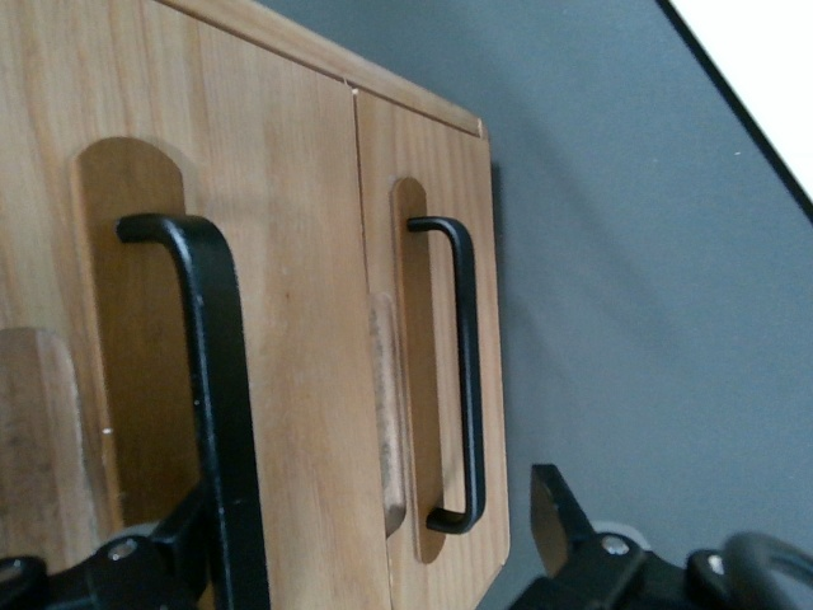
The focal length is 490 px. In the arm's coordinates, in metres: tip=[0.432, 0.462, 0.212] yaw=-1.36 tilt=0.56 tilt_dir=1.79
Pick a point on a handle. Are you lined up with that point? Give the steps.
Handle: at (447, 521)
Where the gripper would land: (573, 340)
Gap right in the picture ≈ -0.031 m
Gap up in the picture ≈ -0.078 m
Picture right, in the arm's axes = (cos(yaw), sin(yaw)) = (cos(-1.36), sin(-1.36)) = (0.209, -0.978)
Picture up, in the arm's axes = (-sin(yaw), cos(yaw)) = (0.978, 0.209)
Move = gap right × picture right + gap up × picture up = -0.031 × (0.209, -0.978) + (-0.078) × (0.978, 0.209) = (-0.083, 0.014) m
New position = tip + move = (0.432, 0.462) + (-0.083, 0.014) = (0.349, 0.476) m
Distance to move = √((-0.083)² + 0.014²) = 0.084 m
Lined up (within 0.02 m)? 0.084 ≥ 0.02, so no
